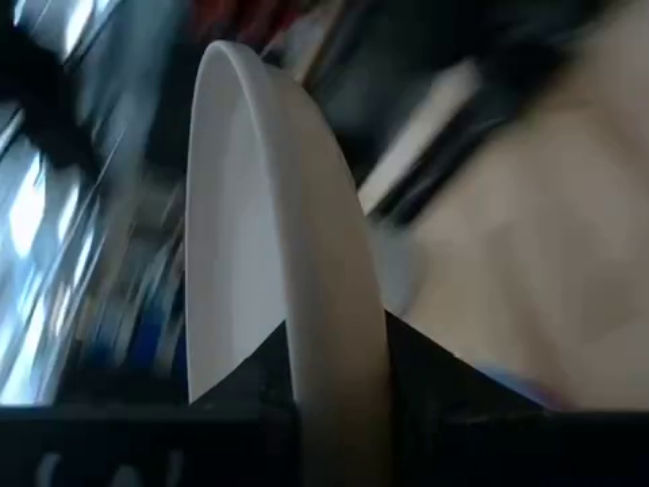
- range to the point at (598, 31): 40.8 centimetres
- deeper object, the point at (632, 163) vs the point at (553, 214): The point at (553, 214)
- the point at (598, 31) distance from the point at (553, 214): 17.5 centimetres
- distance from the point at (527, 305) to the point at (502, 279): 4.2 centimetres
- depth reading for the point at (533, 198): 42.0 centimetres
